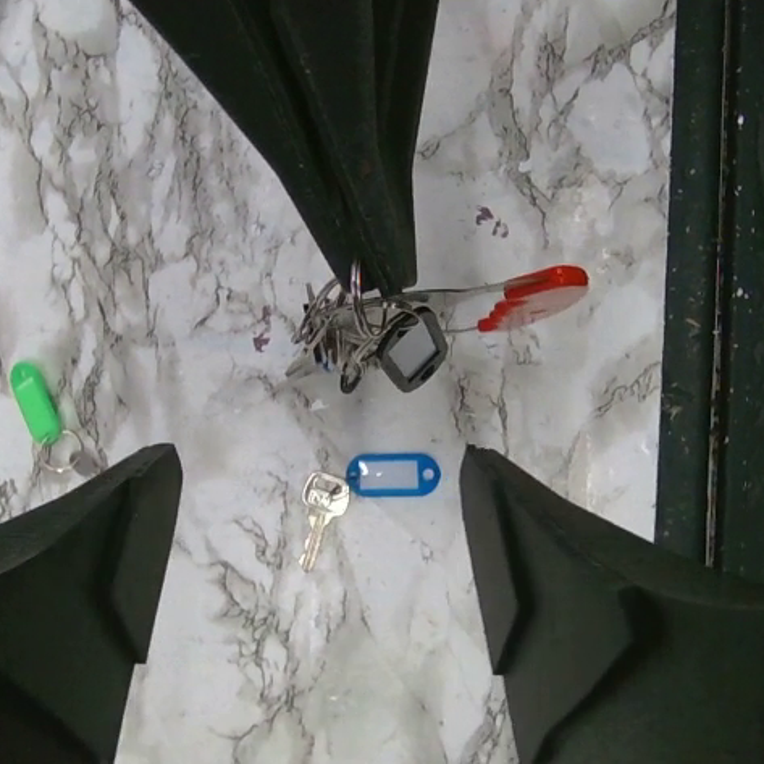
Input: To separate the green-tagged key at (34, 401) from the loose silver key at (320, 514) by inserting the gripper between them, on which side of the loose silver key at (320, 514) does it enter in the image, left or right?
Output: left
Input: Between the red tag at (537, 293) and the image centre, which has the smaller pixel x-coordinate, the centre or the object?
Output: the centre
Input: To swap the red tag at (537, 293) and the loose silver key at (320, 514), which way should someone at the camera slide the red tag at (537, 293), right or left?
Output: left
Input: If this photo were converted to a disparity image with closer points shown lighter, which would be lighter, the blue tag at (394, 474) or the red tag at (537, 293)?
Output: the red tag
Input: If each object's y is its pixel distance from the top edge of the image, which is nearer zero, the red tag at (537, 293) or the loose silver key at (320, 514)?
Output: the red tag
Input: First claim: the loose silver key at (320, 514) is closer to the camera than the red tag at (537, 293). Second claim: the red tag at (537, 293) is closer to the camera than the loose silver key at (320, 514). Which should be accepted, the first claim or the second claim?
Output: the second claim
